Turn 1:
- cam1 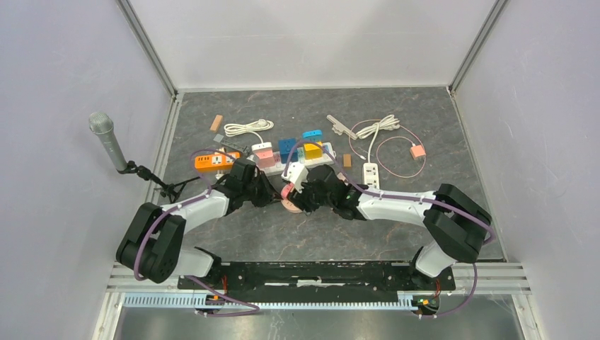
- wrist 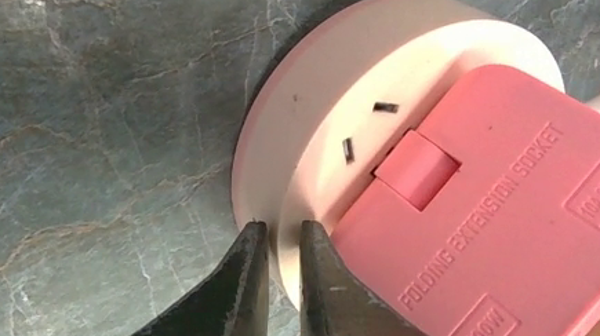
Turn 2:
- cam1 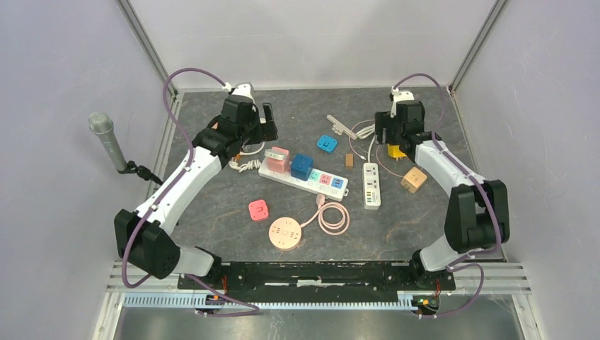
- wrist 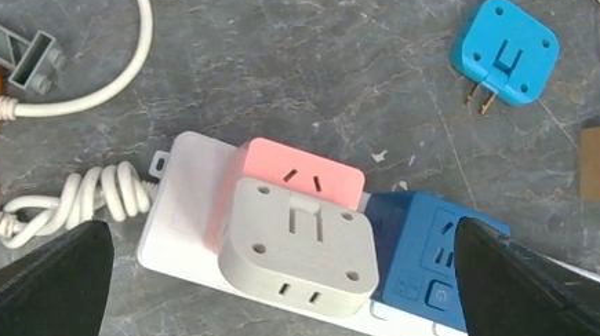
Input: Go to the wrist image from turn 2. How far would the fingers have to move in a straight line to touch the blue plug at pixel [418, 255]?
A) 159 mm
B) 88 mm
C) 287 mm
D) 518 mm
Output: A
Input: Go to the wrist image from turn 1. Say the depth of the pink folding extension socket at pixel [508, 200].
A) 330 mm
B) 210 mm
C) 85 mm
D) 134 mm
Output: D
